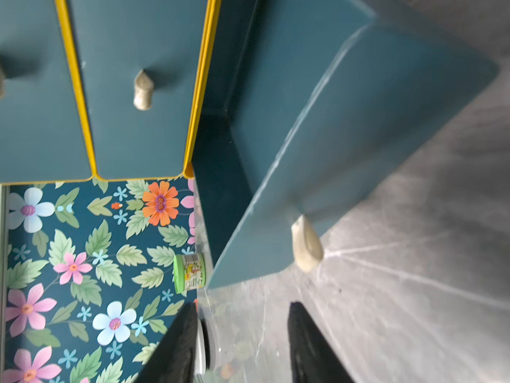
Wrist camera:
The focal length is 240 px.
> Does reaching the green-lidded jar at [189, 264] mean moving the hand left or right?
Left.
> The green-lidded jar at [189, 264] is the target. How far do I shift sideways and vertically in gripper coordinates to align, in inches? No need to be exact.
3 in left, 10 in down.
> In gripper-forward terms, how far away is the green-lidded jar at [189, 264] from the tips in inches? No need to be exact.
11 in.
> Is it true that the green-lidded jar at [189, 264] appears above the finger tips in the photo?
Yes.
